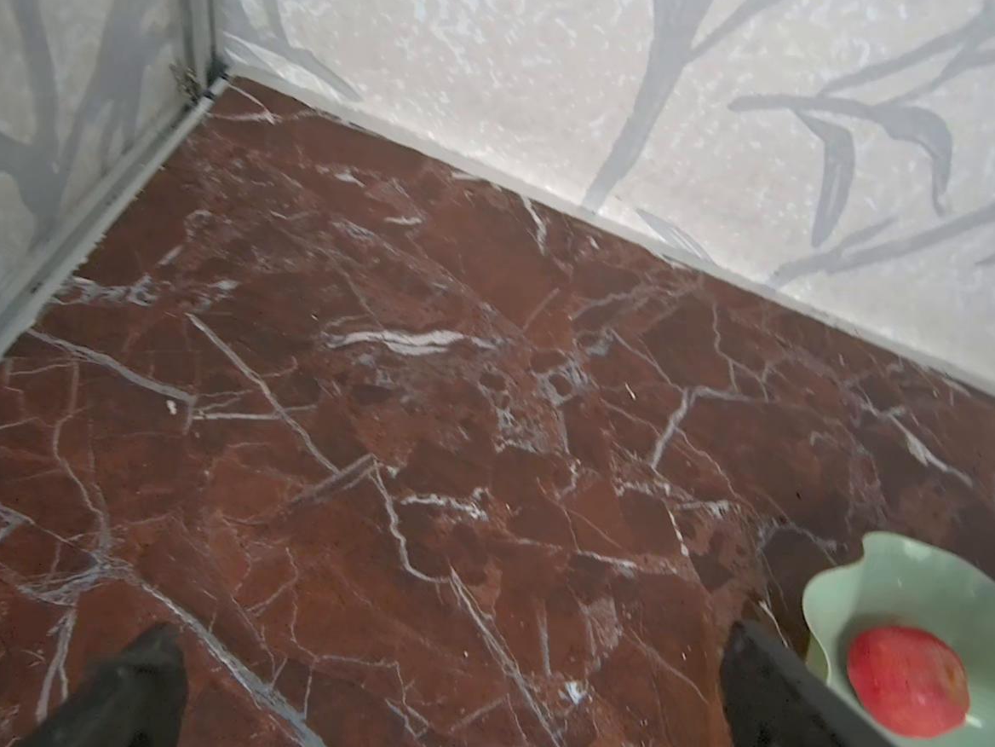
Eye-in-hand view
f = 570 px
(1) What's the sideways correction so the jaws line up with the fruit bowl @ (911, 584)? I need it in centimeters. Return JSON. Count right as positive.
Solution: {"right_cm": 30}
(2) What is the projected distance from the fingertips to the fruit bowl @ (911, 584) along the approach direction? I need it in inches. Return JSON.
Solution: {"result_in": 8}
